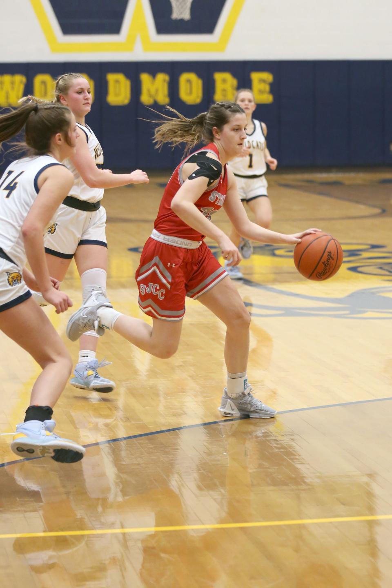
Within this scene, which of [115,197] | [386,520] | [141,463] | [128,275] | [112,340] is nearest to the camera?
[386,520]

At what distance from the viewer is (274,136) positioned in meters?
32.9

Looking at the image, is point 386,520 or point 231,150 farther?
point 231,150

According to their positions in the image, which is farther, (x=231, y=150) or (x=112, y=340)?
(x=112, y=340)

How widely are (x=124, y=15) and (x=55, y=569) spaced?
85.7 feet

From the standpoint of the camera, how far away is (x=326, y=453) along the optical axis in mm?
7859

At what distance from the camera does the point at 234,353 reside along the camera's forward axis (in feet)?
28.8

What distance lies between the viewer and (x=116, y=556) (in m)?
5.88

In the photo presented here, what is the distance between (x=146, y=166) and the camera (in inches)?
1286

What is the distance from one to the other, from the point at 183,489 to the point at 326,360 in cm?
400

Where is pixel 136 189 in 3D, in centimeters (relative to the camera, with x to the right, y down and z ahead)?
(-108, -189, 3080)

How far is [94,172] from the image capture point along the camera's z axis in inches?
367

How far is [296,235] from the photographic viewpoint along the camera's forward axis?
8.91m

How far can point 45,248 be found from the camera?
1005 centimetres

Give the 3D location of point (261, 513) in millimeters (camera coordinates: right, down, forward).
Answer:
(253, 848, 6598)

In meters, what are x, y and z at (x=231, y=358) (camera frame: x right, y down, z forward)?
(0.18, 0.33, 8.81)

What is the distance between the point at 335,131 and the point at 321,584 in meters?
28.3

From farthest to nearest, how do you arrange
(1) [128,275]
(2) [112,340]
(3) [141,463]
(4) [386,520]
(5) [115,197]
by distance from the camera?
(5) [115,197] → (1) [128,275] → (2) [112,340] → (3) [141,463] → (4) [386,520]

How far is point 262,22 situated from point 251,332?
20.2m

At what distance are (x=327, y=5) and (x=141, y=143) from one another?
14.4 ft

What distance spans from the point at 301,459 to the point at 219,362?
10.8 feet

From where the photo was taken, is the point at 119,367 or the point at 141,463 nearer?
the point at 141,463

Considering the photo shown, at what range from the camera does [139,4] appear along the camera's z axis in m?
31.1
